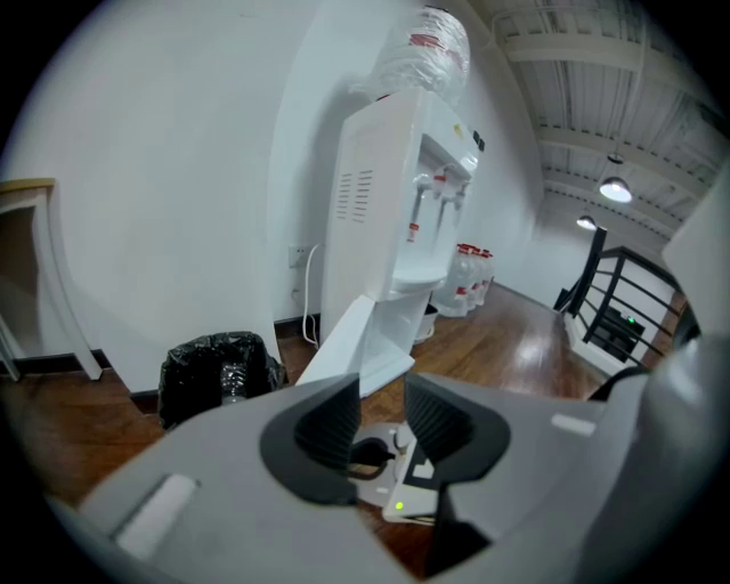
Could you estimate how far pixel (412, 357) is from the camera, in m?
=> 0.741 m
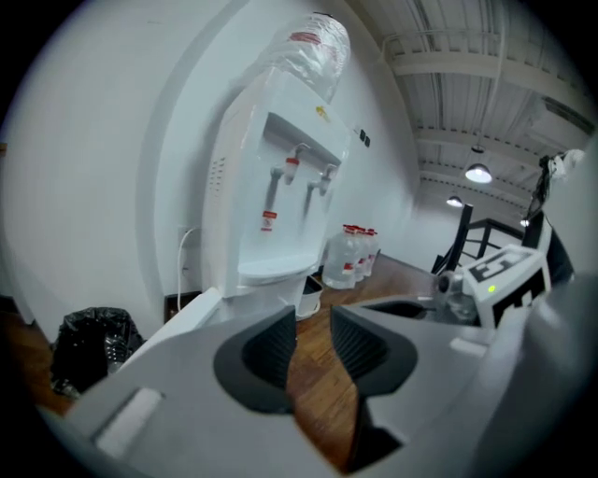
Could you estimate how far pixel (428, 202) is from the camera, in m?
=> 3.218 m
